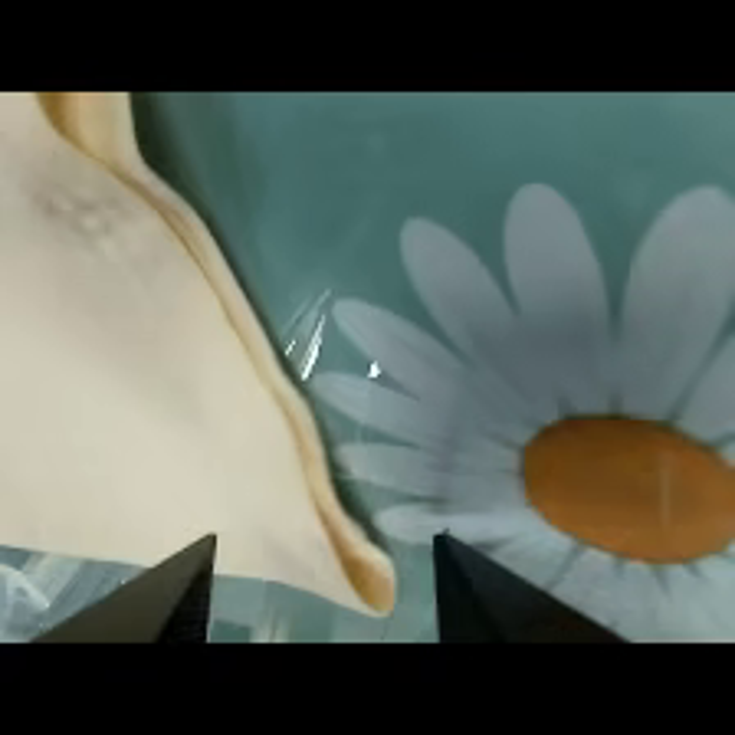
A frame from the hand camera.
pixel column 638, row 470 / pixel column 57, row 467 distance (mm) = 180
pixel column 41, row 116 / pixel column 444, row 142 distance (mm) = 84
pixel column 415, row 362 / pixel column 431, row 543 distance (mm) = 66
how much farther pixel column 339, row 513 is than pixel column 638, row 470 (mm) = 54
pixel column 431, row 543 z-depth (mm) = 210
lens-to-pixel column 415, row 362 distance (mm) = 165
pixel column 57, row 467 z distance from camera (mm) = 252
